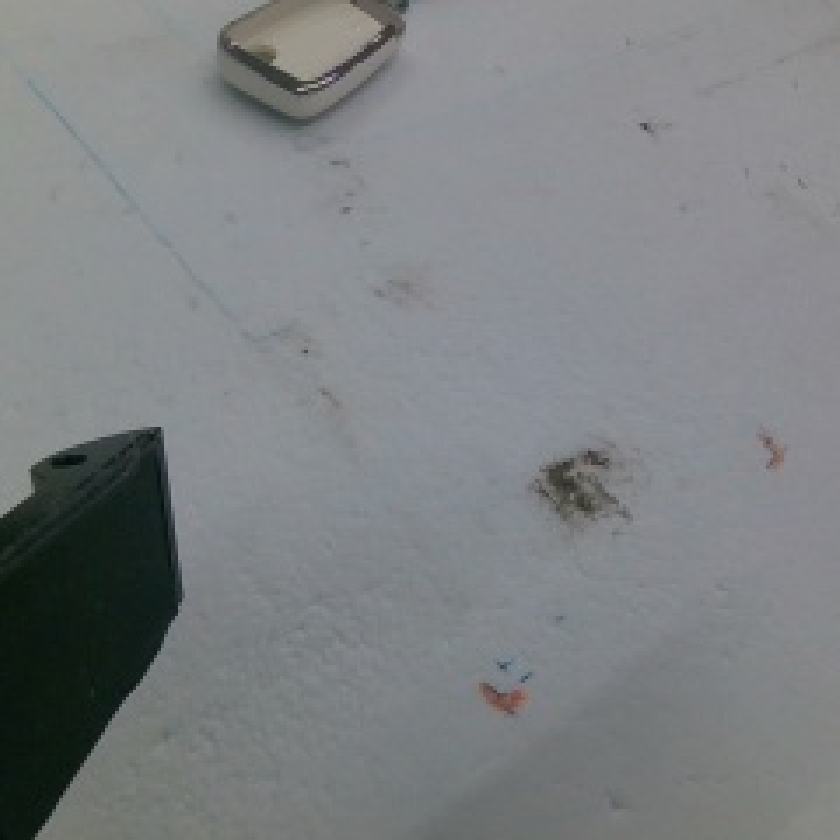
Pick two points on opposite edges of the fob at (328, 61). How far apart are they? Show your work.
Actual span ~ 5.7 cm
Edges: (222, 61), (390, 61)
Span in the image = 390 - 222 = 168 px
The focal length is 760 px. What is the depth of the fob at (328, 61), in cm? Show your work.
Distance from the camera = focal length * actual span / span in the image = 760 * 5.7 / 168 = 25.8 cm
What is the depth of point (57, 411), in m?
0.173
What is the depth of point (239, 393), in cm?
18.4
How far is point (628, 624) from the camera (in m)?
0.167
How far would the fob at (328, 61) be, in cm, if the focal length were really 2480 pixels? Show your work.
Distance from the camera = focal length * actual span / span in the image = 2480 * 5.7 / 168 = 84.1 cm
